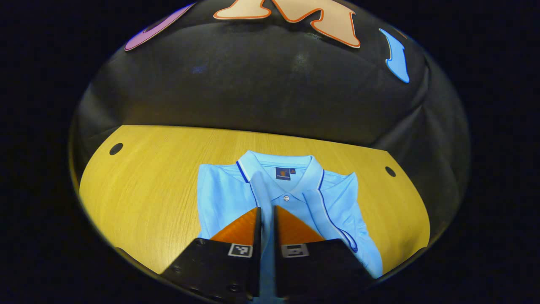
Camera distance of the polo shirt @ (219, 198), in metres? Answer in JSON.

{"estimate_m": 0.163}

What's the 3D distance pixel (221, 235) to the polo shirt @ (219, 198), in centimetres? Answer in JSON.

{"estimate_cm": 8.7}

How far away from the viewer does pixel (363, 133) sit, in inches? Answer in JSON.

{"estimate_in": 14.0}

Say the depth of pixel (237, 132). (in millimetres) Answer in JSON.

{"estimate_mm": 302}

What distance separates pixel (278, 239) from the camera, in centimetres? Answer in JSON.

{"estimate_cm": 8.2}

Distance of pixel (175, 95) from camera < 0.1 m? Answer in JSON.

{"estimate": false}

